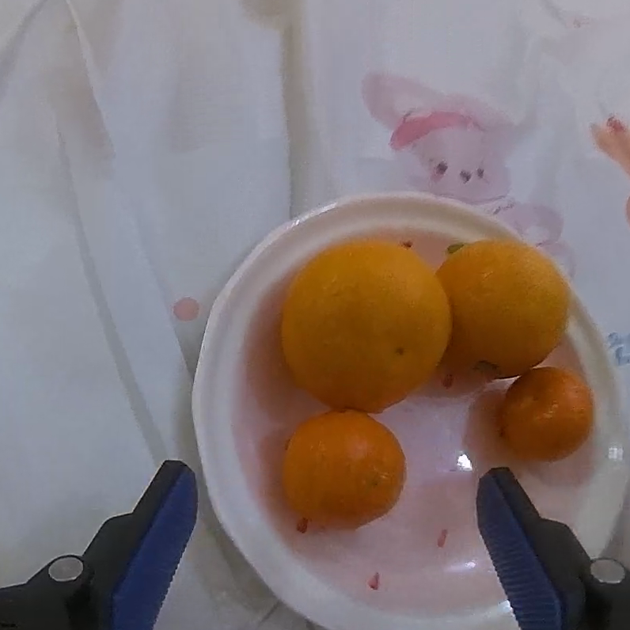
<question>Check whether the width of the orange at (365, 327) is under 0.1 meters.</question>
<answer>Yes</answer>
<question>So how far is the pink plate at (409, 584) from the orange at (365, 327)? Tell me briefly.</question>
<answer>0.105 meters</answer>
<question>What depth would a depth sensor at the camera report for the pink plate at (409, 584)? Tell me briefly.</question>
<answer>Around 0.179 meters.</answer>
